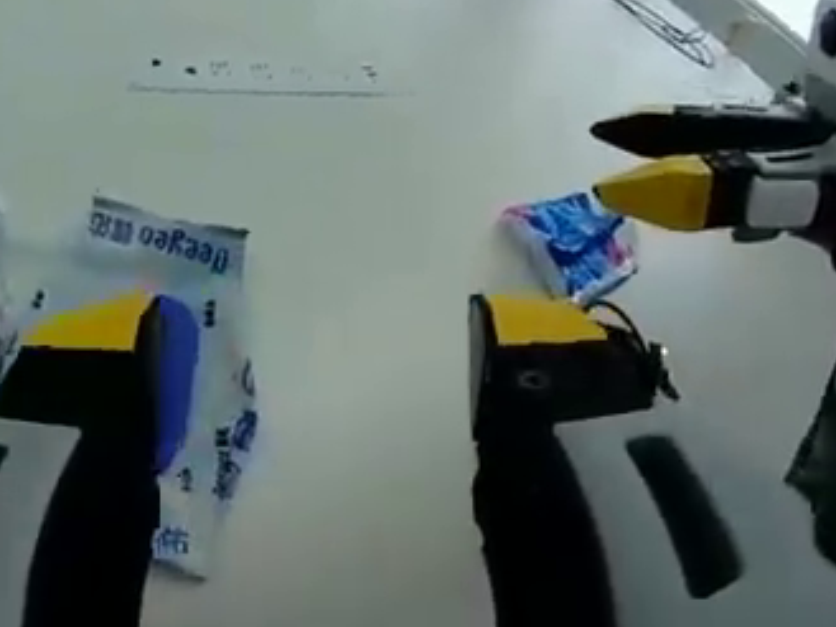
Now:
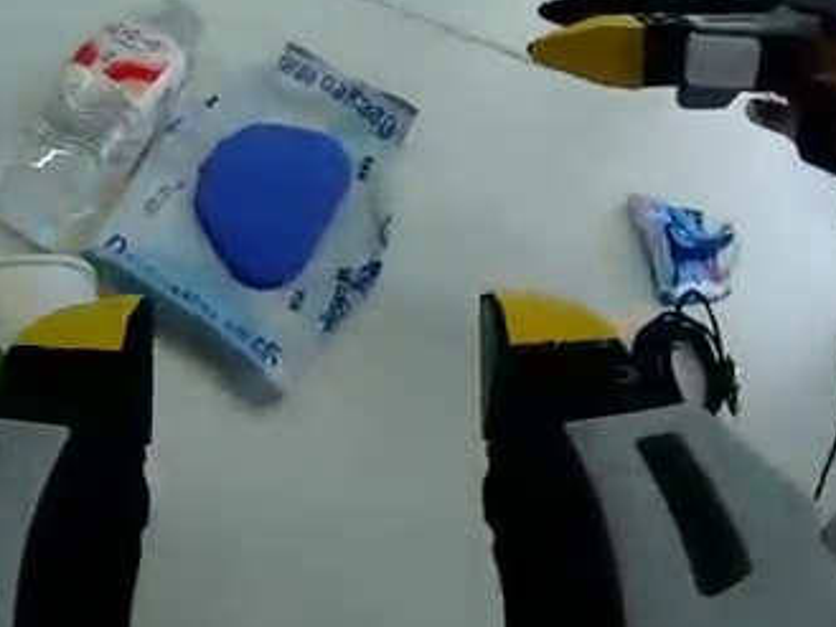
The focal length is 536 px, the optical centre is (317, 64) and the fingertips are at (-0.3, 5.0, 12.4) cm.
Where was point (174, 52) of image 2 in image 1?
out of view
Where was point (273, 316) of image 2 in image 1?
[169, 502]
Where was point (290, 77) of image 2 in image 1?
[107, 239]
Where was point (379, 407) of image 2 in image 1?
[298, 547]
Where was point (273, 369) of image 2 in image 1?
[186, 556]
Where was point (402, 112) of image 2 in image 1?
[232, 239]
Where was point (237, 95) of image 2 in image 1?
[60, 282]
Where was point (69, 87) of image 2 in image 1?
out of view
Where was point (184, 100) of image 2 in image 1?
[11, 315]
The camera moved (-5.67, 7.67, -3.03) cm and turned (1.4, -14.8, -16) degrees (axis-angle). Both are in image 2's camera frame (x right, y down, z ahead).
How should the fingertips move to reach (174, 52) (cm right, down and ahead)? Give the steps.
In image 1: out of view, so can't triangulate
Estimated depth ≈ 26.8 cm
Right of the camera ≈ -7.4 cm
Down from the camera ≈ -0.6 cm
Offset = (right, down, depth) − fingertips = (-7.4, -0.6, 26.8) − (-0.3, 5.0, 12.4) = (-7.1, -5.6, 14.4) cm
Would closing now pinch that exact spot? no
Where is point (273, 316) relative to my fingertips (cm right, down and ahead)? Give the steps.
In image 1: (169, 502)
Lens distortion: too large to triangulate
Estimated depth ≈ 22.7 cm
Right of the camera ≈ -2.1 cm
Down from the camera ≈ 11.6 cm
Offset = (right, down, depth) − fingertips = (-2.1, 11.6, 22.7) − (-0.3, 5.0, 12.4) = (-1.8, 6.6, 10.3) cm
Would closing now pinch that exact spot? no
